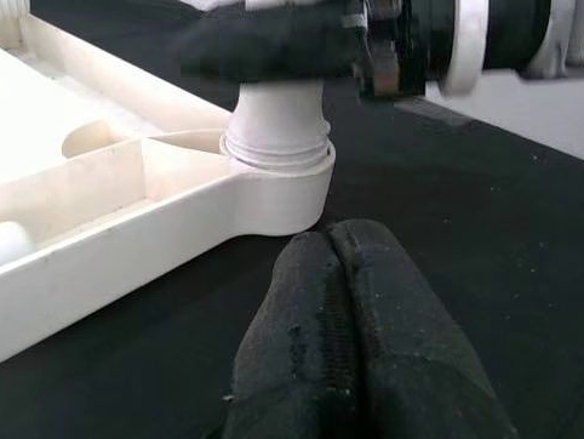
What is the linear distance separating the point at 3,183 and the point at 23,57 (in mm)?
241

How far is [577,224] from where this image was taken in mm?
287

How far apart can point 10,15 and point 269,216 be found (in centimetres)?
28.6

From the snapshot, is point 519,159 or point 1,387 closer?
point 1,387

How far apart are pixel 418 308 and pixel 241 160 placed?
16.0 cm

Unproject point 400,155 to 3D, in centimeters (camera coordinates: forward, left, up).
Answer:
(33.2, -7.3, 4.3)

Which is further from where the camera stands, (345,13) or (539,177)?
(539,177)

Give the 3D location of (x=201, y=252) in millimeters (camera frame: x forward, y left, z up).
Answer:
(225, 41, -15)

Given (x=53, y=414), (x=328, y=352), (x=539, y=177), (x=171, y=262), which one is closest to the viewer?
(x=328, y=352)

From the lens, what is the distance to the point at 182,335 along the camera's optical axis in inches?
7.46

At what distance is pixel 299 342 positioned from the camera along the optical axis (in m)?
0.065

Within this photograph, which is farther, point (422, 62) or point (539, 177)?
point (539, 177)

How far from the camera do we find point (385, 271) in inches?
2.99

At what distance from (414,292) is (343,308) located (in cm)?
1.1

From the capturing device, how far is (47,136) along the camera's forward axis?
27.3 cm

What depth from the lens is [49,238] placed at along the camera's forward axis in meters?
0.221

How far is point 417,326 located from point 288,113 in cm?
15.4

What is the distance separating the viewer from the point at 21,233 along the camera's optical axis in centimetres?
19.3

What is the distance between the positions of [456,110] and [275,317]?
1.256ft

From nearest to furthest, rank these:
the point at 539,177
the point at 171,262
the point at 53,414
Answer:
the point at 53,414, the point at 171,262, the point at 539,177

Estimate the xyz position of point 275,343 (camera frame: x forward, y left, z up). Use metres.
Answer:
(0.066, 0.002, -0.016)

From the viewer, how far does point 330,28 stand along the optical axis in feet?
0.565

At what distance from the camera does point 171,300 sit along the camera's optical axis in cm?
20.2
